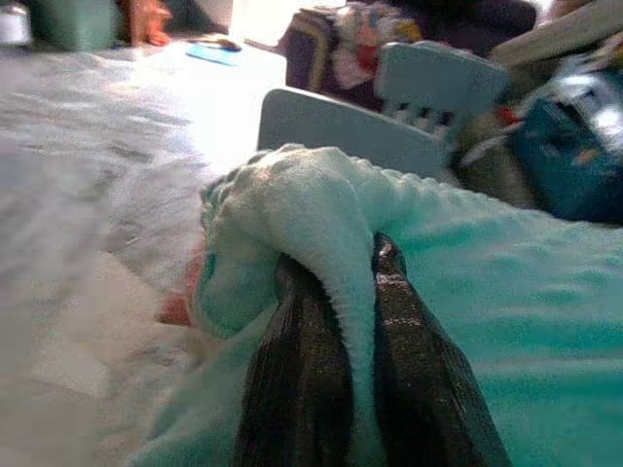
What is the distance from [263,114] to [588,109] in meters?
0.847

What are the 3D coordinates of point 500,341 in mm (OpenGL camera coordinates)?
(47, -28, -101)

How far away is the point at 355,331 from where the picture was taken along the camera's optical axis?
0.065 m

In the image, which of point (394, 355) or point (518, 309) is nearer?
point (394, 355)

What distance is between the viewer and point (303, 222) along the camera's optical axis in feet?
0.255

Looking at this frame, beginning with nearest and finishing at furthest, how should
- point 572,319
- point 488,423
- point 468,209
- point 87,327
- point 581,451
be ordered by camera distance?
point 488,423 → point 581,451 → point 572,319 → point 468,209 → point 87,327

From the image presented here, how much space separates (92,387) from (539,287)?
991 mm

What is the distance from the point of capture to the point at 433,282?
0.119 m

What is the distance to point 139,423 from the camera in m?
0.842

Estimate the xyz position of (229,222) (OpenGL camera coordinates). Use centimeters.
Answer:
(-2.2, 0.3, -10.3)

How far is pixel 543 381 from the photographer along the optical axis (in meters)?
0.091

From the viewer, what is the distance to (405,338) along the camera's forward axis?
2.46 inches

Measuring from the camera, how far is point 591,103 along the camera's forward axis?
1.013 meters

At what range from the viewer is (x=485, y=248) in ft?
0.423

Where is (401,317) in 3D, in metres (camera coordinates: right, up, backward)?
(0.014, -0.014, -0.065)

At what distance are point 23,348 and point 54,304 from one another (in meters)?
0.127

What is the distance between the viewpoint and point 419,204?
0.425ft

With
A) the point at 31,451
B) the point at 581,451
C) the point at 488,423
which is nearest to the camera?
the point at 488,423

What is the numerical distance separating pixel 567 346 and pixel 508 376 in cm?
1.9

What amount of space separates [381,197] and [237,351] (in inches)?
2.37

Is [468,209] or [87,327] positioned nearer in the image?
[468,209]

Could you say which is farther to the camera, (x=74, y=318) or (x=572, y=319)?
(x=74, y=318)

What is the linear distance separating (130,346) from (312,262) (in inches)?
40.19
